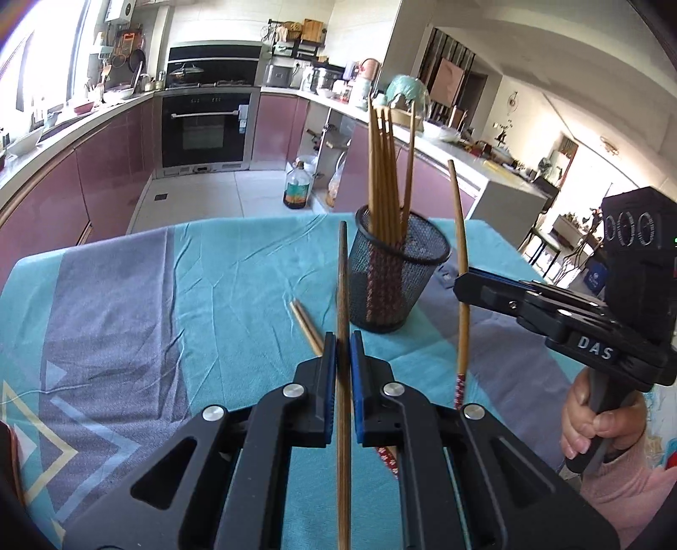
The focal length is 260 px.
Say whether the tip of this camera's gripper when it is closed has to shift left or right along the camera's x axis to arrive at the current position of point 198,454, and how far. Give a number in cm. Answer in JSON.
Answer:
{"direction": "left", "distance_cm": 3.6}

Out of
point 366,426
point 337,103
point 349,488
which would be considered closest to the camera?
point 366,426

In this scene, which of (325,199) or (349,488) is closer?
(349,488)

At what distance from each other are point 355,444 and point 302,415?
12.2 cm

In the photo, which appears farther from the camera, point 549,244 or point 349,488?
point 549,244

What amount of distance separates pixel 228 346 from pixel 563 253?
4.611m

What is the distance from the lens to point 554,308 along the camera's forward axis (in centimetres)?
10.0

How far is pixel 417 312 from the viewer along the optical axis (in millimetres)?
282

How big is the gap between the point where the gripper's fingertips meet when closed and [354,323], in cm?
11.9

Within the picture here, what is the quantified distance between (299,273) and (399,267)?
0.408 ft

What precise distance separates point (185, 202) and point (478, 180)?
1.790 meters

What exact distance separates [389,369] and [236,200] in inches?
74.32

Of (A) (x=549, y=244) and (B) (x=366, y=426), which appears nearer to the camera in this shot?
(B) (x=366, y=426)

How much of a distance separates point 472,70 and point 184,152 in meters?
4.062

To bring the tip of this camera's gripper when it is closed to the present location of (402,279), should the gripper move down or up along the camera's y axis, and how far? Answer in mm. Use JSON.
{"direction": "up", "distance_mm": 30}

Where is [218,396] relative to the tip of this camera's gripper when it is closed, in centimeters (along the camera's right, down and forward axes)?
(-9.1, 5.6, 3.1)

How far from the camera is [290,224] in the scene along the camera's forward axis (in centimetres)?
33.5

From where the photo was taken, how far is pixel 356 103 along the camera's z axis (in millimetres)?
1434

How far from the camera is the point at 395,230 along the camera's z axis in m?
0.241

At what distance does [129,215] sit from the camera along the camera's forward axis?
3.844 ft

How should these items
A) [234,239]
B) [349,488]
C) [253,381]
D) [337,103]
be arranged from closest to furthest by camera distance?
1. [349,488]
2. [253,381]
3. [234,239]
4. [337,103]

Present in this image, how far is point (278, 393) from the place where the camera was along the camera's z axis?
0.077 m

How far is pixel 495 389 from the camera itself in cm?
21.9

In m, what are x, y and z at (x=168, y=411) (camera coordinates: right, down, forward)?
(-0.125, 0.100, 0.138)

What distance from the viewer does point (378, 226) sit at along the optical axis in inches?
9.05

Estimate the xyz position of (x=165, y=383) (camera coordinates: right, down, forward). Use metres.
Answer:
(-0.134, 0.084, 0.153)

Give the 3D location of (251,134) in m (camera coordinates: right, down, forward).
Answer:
(-0.766, -1.190, 1.903)
